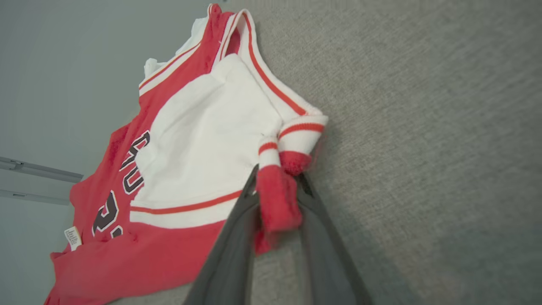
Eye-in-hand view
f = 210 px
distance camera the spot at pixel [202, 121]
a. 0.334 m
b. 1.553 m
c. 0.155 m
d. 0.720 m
c
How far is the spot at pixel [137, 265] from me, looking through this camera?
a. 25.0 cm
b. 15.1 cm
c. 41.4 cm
b
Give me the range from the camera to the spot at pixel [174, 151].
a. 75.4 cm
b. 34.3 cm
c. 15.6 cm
c
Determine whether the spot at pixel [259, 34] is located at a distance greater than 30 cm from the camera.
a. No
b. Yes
a
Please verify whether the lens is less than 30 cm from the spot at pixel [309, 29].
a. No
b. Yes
b
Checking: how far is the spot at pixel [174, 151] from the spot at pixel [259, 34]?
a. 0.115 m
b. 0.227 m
a
